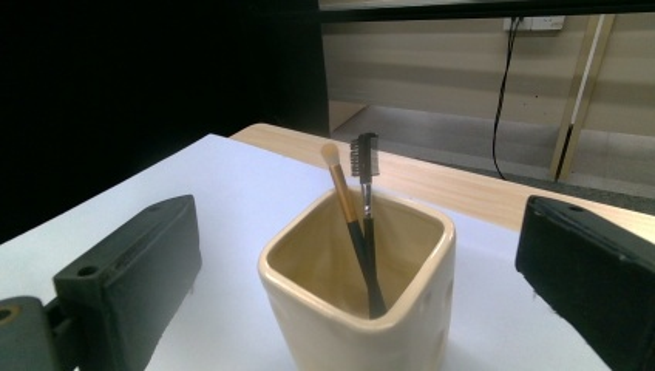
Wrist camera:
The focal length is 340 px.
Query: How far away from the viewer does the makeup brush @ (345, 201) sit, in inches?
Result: 8.0 in.
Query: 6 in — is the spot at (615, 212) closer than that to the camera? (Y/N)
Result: N.
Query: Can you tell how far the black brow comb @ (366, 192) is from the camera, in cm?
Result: 19.9 cm.
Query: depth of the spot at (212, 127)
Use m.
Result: 1.041 m.
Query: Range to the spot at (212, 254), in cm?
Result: 33.8 cm.
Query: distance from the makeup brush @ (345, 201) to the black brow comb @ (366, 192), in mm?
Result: 14 mm.
